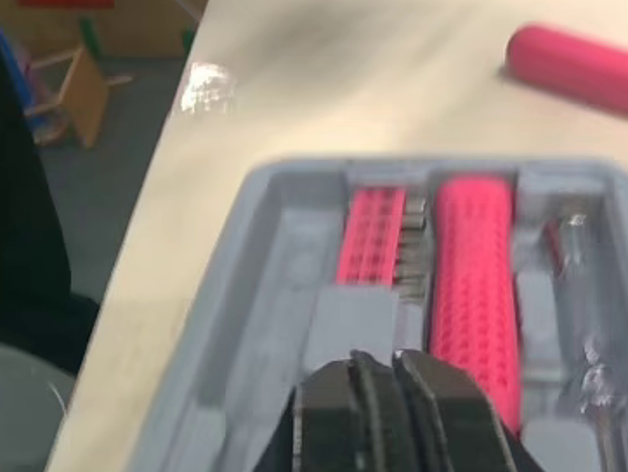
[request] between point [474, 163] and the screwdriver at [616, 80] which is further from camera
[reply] screwdriver at [616, 80]
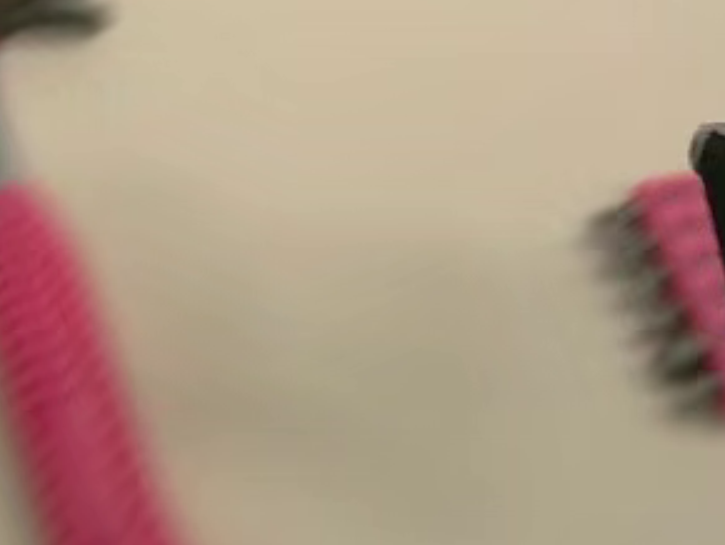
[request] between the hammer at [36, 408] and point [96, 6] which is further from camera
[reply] point [96, 6]
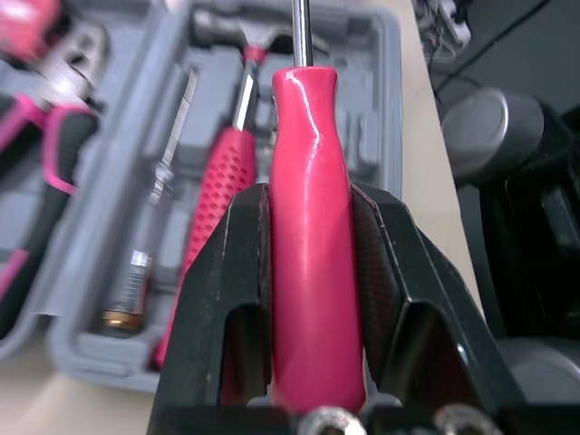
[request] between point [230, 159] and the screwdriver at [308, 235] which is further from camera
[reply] point [230, 159]
